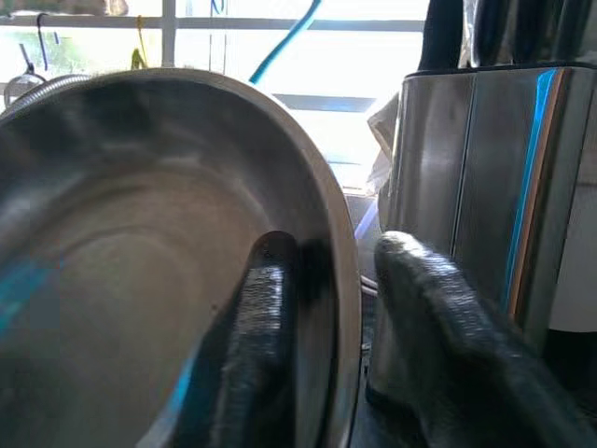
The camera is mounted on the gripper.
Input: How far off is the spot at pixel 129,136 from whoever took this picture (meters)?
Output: Somewhere near 0.157 m.
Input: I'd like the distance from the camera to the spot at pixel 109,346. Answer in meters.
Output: 0.128 m from the camera.
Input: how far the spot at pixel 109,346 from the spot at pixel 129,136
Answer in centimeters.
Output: Roughly 8.5 cm in a straight line.
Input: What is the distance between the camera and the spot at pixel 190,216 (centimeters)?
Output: I'd estimate 15.0 cm.
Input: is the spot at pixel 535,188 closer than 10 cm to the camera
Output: No
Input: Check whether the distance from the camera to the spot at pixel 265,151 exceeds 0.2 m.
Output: No
